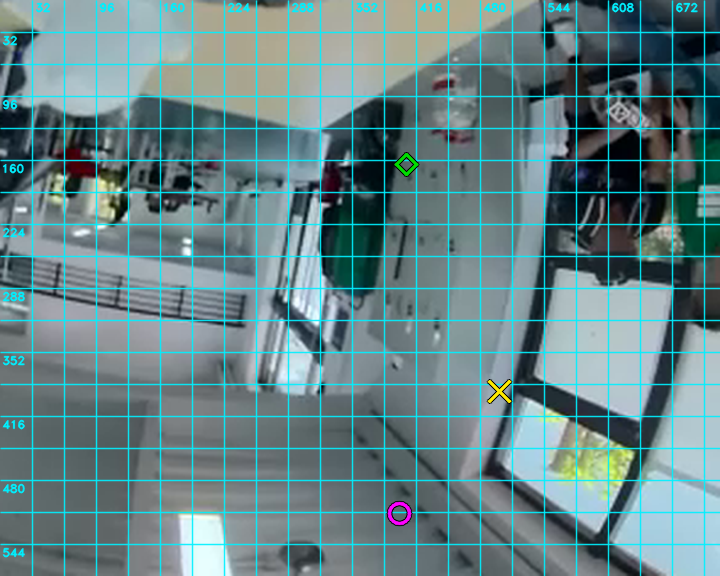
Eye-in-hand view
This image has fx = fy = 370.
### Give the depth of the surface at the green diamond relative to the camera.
around 257 cm

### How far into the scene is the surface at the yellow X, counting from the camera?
around 247 cm

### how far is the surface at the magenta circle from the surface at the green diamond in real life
around 239 cm

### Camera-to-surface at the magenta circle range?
around 249 cm

